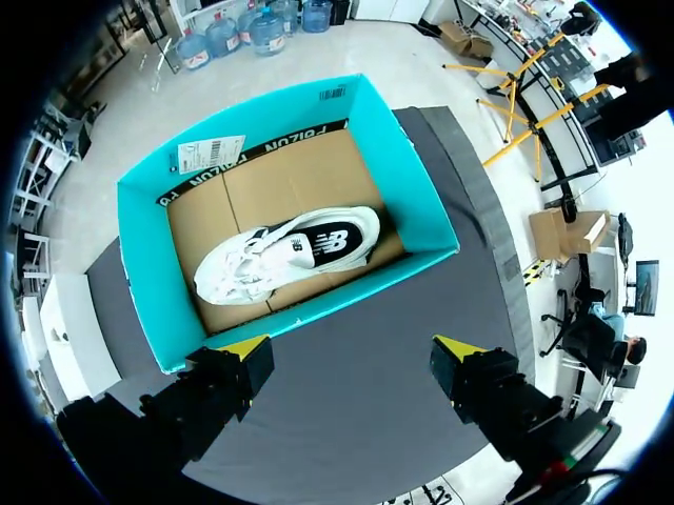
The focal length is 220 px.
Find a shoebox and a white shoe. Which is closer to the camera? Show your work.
Shoebox: at (298, 149), depth ~ 36.3 cm
White shoe: at (265, 258), depth ~ 26.8 cm
Comparison: 26.8 < 36.3
Closer: white shoe
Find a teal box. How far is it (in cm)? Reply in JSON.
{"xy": [272, 120], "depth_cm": 26.9}
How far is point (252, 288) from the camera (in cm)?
27.0
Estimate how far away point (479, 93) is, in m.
1.441
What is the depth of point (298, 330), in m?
0.353
